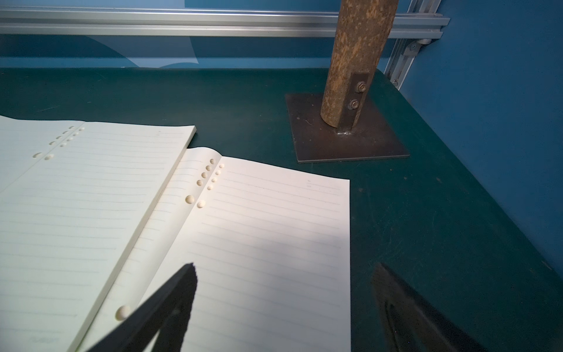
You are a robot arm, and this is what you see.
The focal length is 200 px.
Looking at the image, the open notebook is positioned relative to the dark metal plate seen at (x=380, y=143) in this vertical direction: down.
Compared with the jaws, the open notebook is further to the left in the image.
Pushing the open notebook to the dark metal plate seen at (x=380, y=143) moves it, in depth from the camera, farther
As viewed by the camera, the dark metal plate seen at (x=380, y=143) sits, relative to the gripper fingers, on the right.
